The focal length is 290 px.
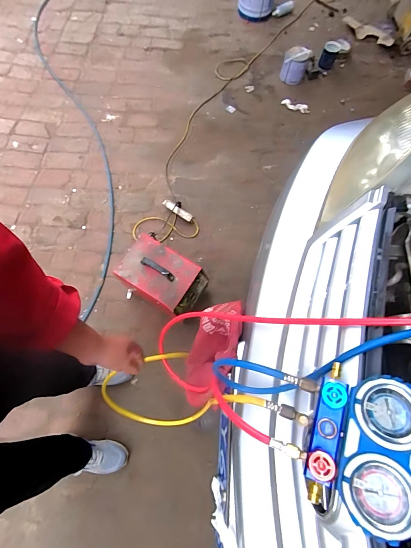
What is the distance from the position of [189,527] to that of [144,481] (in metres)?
0.229

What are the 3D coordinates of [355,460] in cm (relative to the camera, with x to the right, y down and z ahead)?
(17.8, 21.9, 36.2)

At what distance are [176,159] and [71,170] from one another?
0.601m

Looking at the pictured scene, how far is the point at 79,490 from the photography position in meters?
1.207

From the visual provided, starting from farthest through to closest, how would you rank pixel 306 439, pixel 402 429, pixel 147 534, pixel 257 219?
1. pixel 257 219
2. pixel 147 534
3. pixel 306 439
4. pixel 402 429

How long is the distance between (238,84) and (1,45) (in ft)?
5.346

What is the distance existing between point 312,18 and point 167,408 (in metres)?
2.814

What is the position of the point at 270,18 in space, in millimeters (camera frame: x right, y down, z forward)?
(488, -1928, 2112)

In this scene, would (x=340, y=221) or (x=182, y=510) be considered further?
(x=182, y=510)

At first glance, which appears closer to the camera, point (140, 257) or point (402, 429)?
point (402, 429)

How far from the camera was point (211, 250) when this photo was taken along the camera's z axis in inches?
60.42

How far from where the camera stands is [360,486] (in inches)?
14.08

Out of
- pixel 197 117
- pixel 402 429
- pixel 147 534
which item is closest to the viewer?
pixel 402 429

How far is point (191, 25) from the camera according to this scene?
2.118 meters

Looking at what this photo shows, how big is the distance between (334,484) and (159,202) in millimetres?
1463

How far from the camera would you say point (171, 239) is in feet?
5.060

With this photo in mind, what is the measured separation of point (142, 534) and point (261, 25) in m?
3.092

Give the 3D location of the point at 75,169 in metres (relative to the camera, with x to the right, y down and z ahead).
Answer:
(-0.740, -0.601, 1.641)

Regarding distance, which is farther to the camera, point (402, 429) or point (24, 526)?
point (24, 526)

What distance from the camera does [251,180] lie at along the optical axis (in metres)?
1.681

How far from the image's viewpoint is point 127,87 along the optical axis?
183.7 cm

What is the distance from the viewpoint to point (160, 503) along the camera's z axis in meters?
1.190

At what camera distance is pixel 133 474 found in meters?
1.227
